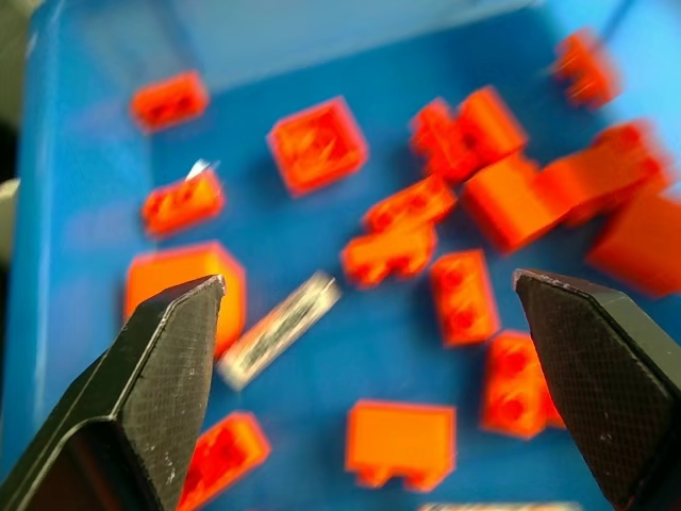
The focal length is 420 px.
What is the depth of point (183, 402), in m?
0.074
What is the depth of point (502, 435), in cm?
13.8
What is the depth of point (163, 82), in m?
0.210
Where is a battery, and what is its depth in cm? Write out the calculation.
Location: (279, 329)
Endpoints: (224, 378), (334, 280)
Size in pixels = √((334 − 224)² + (378 − 280)²) = 147 px
Actual size ≈ 5.7 cm
Distance from the camera = focal length × actual size ÷ size in pixels = 420 × 5.7 ÷ 147 = 16.3 cm
